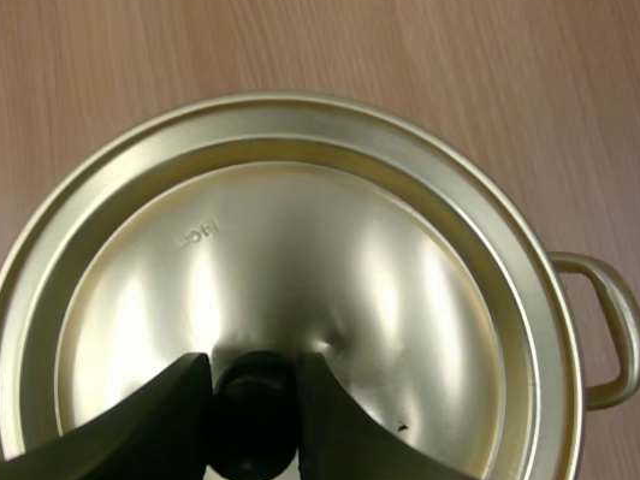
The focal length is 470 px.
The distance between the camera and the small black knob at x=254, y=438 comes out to 11.2 cm.
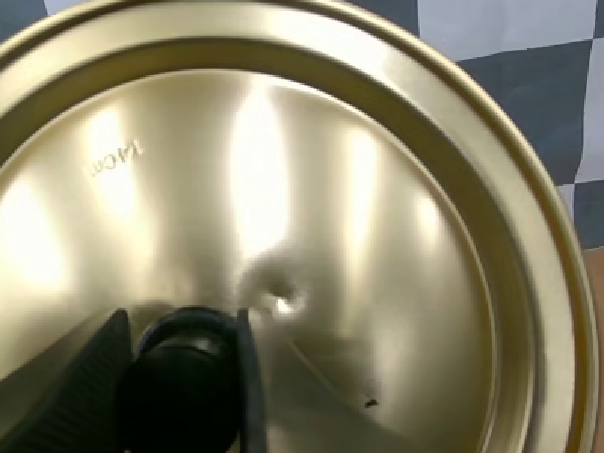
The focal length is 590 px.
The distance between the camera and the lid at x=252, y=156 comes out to 14.8 cm.
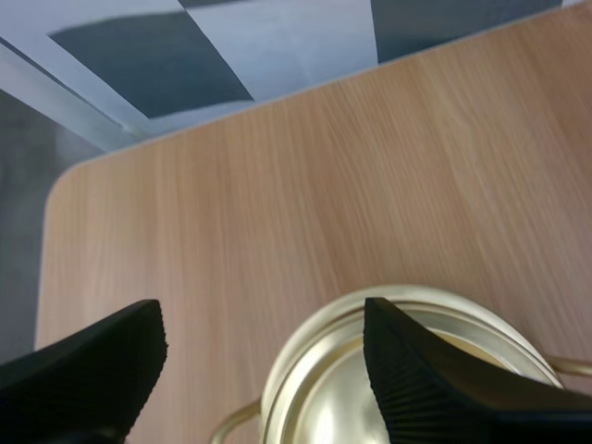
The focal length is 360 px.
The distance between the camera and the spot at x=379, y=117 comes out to 32.6 cm.
